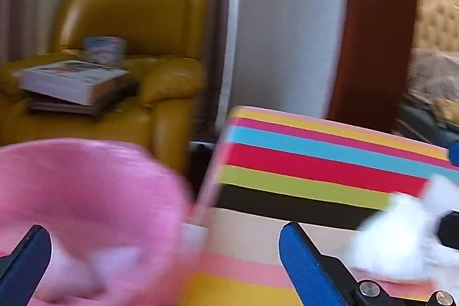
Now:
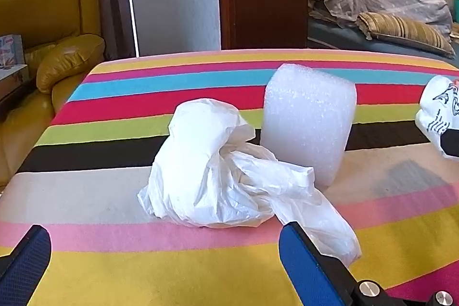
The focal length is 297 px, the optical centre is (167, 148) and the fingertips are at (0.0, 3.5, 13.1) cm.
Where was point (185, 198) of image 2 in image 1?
[391, 262]
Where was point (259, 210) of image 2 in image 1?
[428, 274]
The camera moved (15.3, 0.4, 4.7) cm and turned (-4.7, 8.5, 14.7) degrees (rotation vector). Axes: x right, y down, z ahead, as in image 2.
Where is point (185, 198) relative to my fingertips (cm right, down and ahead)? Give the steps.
Same point in image 1: (391, 262)
Lens distortion: too large to triangulate
Estimated depth ≈ 14.3 cm
Right of the camera = (x − centre x) × depth / focal length = (185 − 167) × 14.3 / 297 = 0.9 cm
Down from the camera = (y − centre y) × depth / focal length = (198 − 148) × 14.3 / 297 = 2.4 cm
From the fingertips = (right, down, depth) − fingertips = (0.9, 2.4, 14.3) − (0.0, 3.5, 13.1) = (0.9, -1.1, 1.2) cm
Would closing now pinch that exact spot? maybe
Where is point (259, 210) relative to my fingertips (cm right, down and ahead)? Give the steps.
Same point in image 1: (428, 274)
Lens distortion: too large to triangulate
Estimated depth ≈ 13.7 cm
Right of the camera ≈ 4.5 cm
Down from the camera ≈ 3.0 cm
From the fingertips = (right, down, depth) − fingertips = (4.5, 3.0, 13.7) − (0.0, 3.5, 13.1) = (4.5, -0.5, 0.6) cm
Would closing now pinch that exact spot? maybe
